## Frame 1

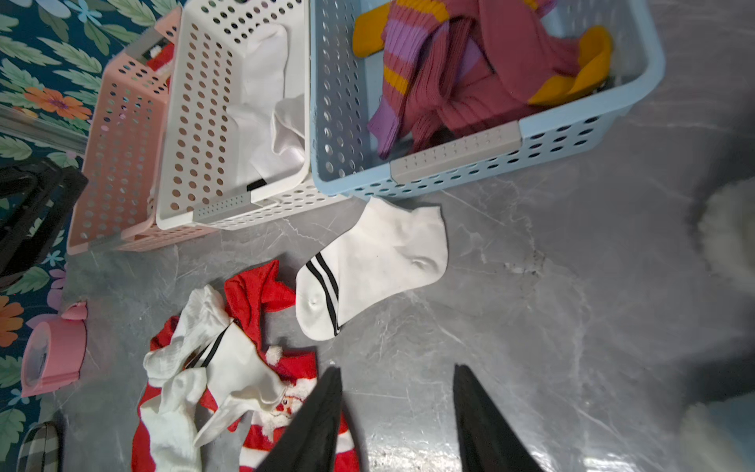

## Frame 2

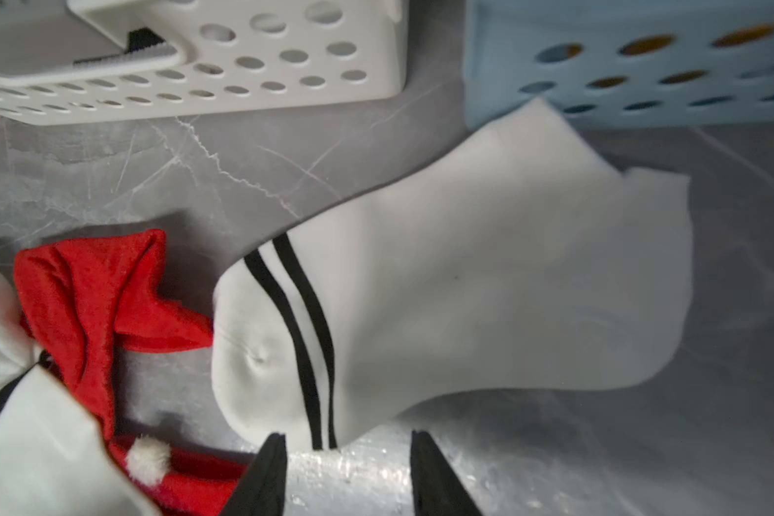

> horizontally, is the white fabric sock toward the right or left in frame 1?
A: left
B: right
A
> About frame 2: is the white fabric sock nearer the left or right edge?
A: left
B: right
B
